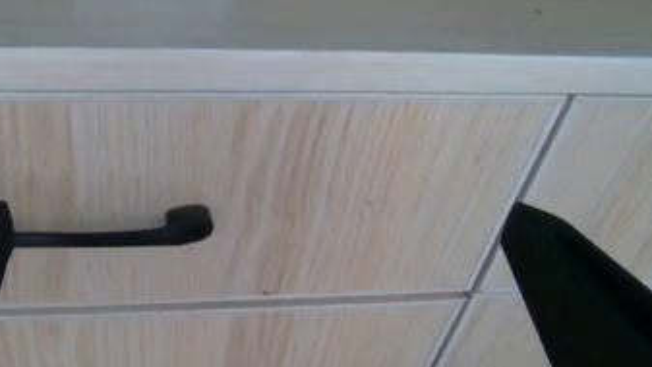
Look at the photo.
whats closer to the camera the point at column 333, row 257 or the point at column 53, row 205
point at column 53, row 205
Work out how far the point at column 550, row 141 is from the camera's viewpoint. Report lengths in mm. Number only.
304
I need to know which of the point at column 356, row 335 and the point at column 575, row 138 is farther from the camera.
point at column 356, row 335
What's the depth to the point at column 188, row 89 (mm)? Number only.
239
